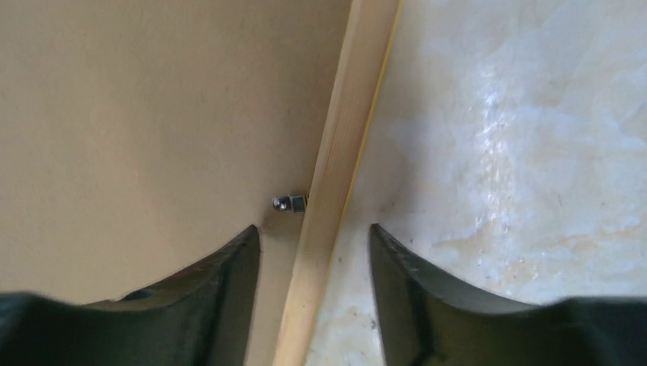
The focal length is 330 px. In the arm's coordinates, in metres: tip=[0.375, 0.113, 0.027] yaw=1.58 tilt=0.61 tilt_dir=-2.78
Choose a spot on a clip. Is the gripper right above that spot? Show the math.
Clip: pixel (288, 203)
Spot straight below the gripper: (318, 224)
Gap right in the image ≈ -0.014 m
Gap up in the image ≈ 0.009 m
Image right, in the arm's axes = (cos(yaw), sin(yaw)) = (cos(1.58), sin(1.58)) = (-0.009, 1.000)
Image up, in the arm's axes = (-sin(yaw), cos(yaw)) = (-1.000, -0.009)
Move = gap right · image right + gap up · image up = -0.014 · (-0.009, 1.000) + 0.009 · (-1.000, -0.009) = (-0.009, -0.014) m
Goal = tip + move = (0.375, 0.113) + (-0.009, -0.014) = (0.366, 0.099) m
Length of the move = √((-0.009)² + (-0.014)²) = 0.017 m
Lined up (within 0.02 m)? 0.017 < 0.02, so yes
